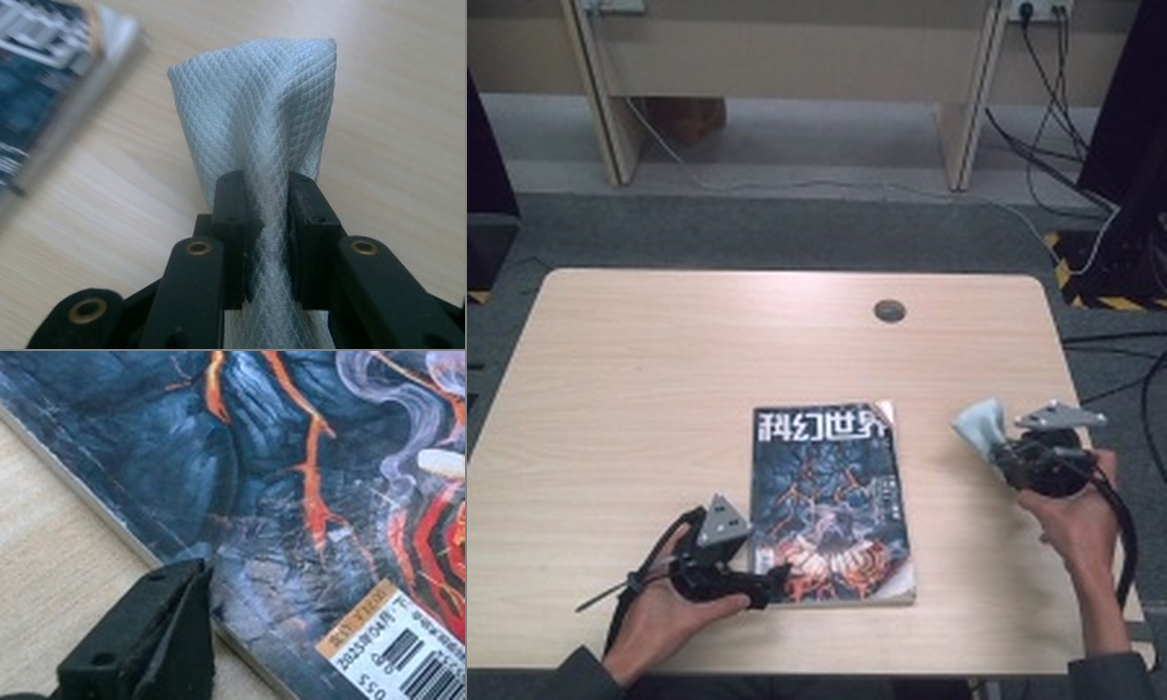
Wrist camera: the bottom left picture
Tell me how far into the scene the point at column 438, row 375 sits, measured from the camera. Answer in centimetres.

12.8 cm

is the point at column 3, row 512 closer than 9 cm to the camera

no

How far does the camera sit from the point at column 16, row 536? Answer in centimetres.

12.6 cm

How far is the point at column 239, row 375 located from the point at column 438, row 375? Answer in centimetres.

4.7 cm

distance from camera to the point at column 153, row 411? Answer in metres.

0.122 m

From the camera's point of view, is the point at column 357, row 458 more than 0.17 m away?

no

